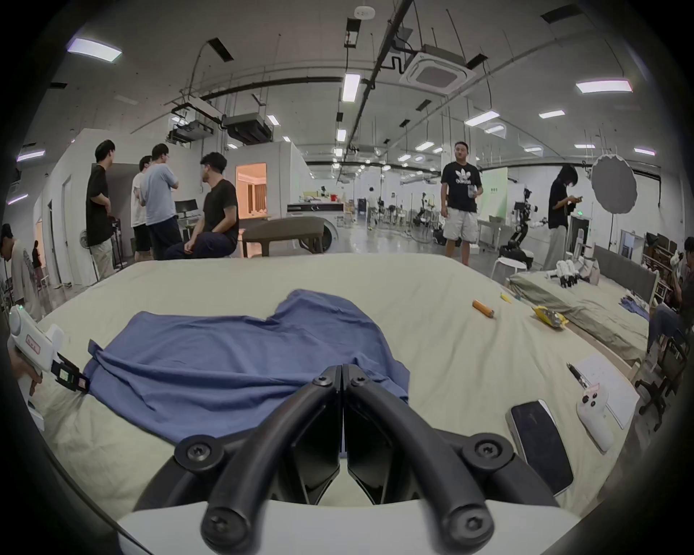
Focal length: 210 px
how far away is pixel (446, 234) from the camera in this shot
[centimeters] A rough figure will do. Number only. 236
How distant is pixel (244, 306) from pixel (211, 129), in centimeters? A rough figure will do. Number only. 723
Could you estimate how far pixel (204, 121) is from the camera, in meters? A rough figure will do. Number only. 3.89
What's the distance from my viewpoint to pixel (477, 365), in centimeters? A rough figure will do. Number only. 30
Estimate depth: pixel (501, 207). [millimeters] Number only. 3799
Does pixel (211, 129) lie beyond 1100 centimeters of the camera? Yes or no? No
